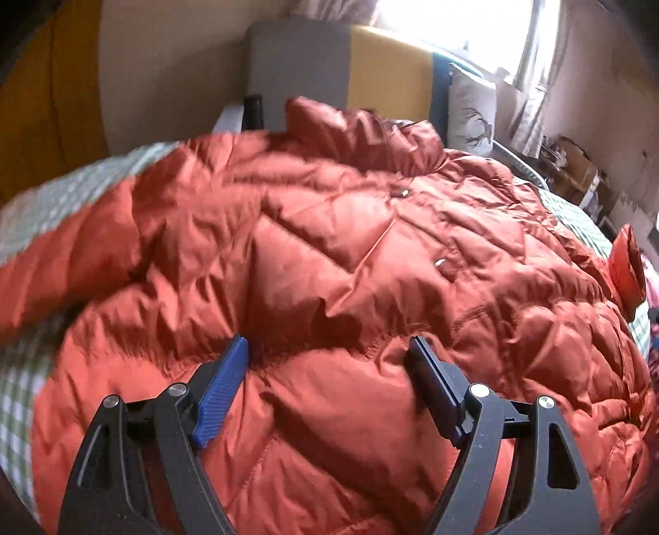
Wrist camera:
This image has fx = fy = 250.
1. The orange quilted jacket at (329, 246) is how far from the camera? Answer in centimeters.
14.8
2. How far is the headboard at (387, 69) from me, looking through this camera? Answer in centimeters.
74.6
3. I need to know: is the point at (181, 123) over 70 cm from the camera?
yes
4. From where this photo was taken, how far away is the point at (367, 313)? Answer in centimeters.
12.2
